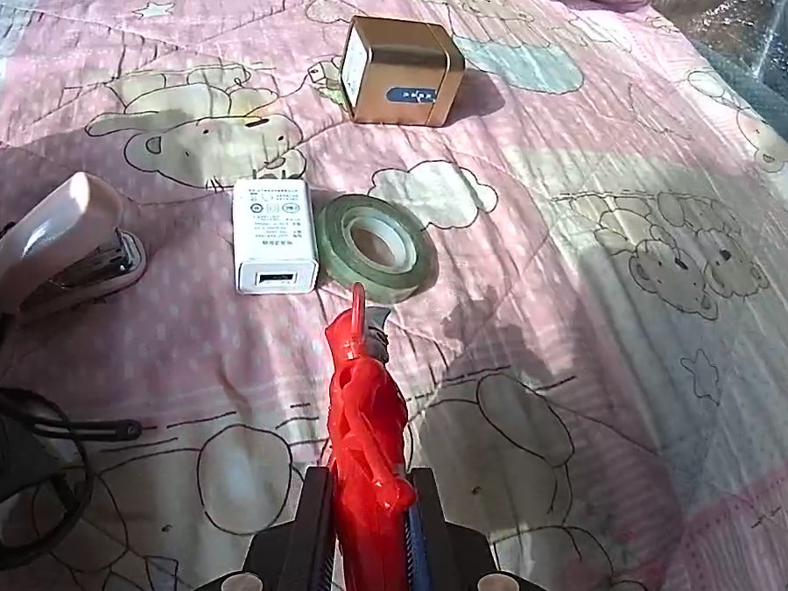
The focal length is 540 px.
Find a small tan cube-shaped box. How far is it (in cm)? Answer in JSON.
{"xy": [404, 68], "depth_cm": 24.3}
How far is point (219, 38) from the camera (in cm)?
29.0
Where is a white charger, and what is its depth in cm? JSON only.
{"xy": [272, 222], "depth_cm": 19.9}
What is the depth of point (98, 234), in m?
0.164
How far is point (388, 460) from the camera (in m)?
0.111
